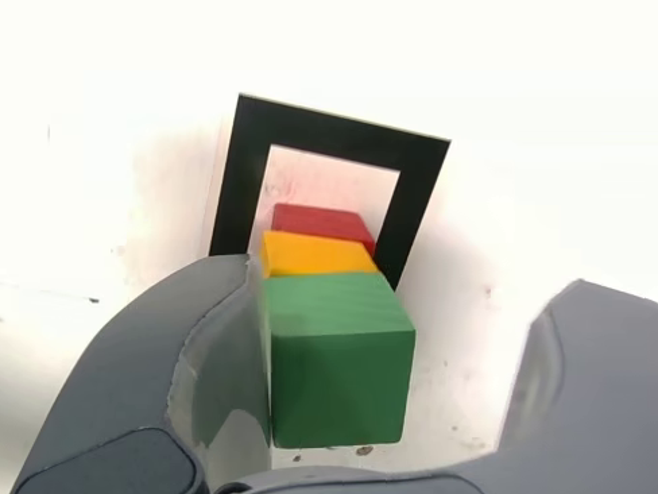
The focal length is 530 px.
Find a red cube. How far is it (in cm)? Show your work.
Position in the image: (312, 220)
Opposite edges: (274, 210), (371, 236)
Size in the image = √((371 - 274)² + (236 - 210)²) = 100 px
True size ≈ 4.5 cm
Depth = focal length × true size / size in the image = 530 × 4.5 / 100 = 23.9 cm
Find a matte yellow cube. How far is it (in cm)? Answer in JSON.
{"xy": [290, 254], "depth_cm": 18.7}
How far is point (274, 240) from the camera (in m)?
0.20
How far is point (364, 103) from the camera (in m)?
0.23
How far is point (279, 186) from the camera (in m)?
0.24
